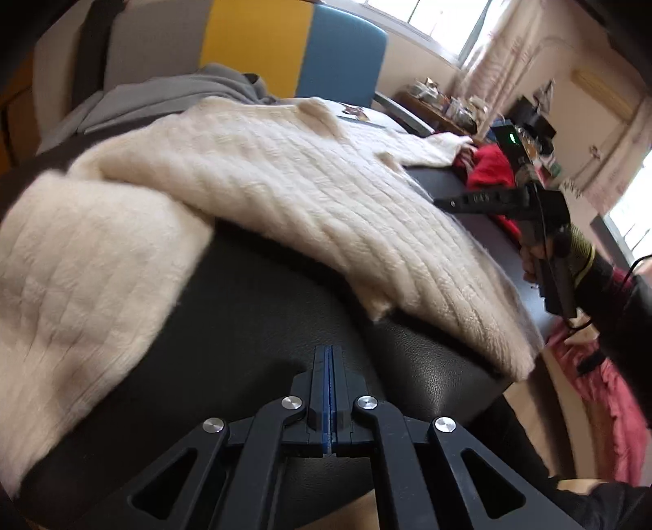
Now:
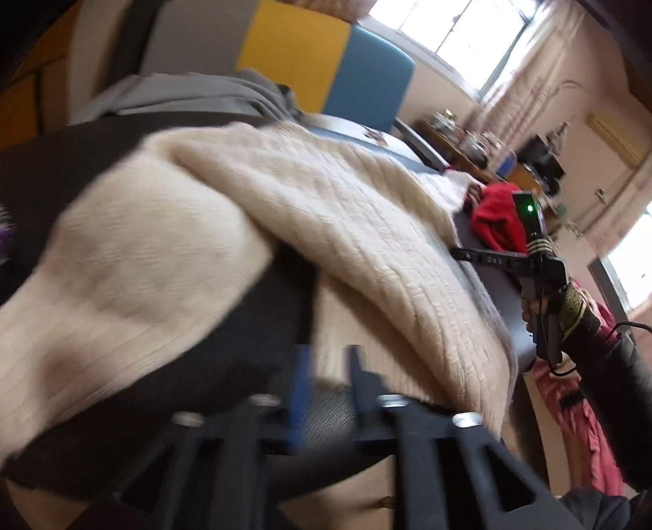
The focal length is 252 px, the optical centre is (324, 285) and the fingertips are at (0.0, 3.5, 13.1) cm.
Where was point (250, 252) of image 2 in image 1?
[180, 244]
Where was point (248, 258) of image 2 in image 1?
[178, 250]
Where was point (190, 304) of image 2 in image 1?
[125, 316]
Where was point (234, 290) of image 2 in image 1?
[168, 290]
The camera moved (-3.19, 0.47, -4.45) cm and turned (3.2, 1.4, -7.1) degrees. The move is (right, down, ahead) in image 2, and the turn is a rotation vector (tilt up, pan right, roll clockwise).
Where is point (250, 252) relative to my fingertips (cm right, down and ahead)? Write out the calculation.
Match in image 1: (180, 244)
Lens distortion: too large to triangulate
Depth ~ 18.9 cm
Right of the camera ~ -5.8 cm
Down from the camera ~ -2.5 cm
Offset = (right, down, depth) - fingertips = (-5.8, -2.5, 18.9) - (0.0, 3.5, 13.1) = (-5.8, -6.0, 5.8) cm
Between the fingers? no
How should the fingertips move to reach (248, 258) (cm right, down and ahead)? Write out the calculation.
Match in image 1: (178, 250)
Lens distortion: too large to triangulate
Depth ~ 18.8 cm
Right of the camera ~ -5.9 cm
Down from the camera ~ -2.1 cm
Offset = (right, down, depth) - fingertips = (-5.9, -2.1, 18.8) - (0.0, 3.5, 13.1) = (-5.9, -5.6, 5.7) cm
Between the fingers? no
